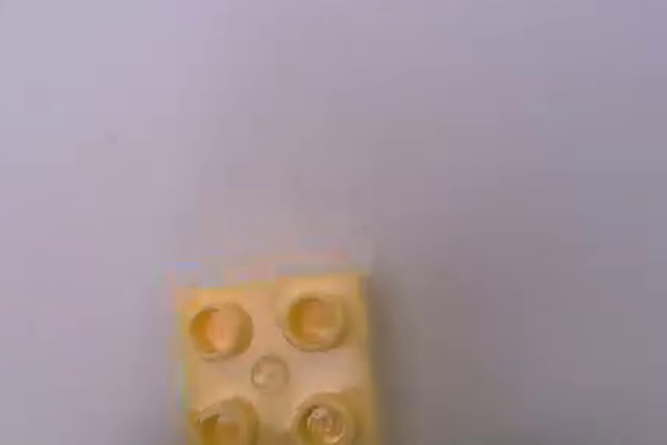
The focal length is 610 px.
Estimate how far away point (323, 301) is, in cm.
9.6
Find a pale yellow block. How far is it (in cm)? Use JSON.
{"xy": [278, 410], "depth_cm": 9.6}
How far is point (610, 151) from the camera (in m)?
0.108
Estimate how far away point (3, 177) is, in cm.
13.5
